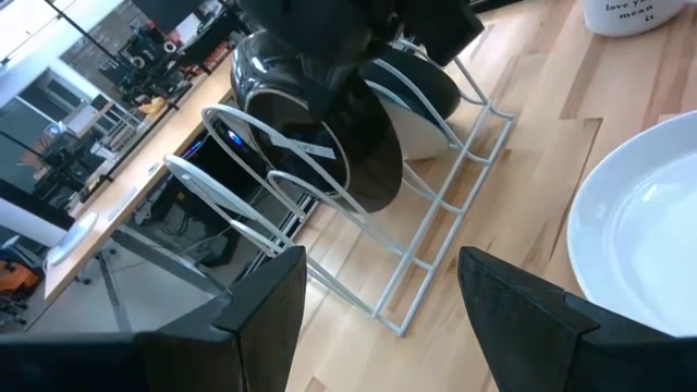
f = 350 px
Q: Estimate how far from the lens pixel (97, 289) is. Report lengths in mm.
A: It's roughly 3314 millimeters from the lens.
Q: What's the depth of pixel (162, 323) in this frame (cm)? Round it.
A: I'd say 225 centimeters.
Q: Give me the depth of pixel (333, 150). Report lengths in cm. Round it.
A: I'd estimate 31 centimeters.
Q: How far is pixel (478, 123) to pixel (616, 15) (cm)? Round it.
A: My estimate is 18 centimeters.
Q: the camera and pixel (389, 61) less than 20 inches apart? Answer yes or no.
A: yes
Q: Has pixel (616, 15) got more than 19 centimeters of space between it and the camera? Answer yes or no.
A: yes
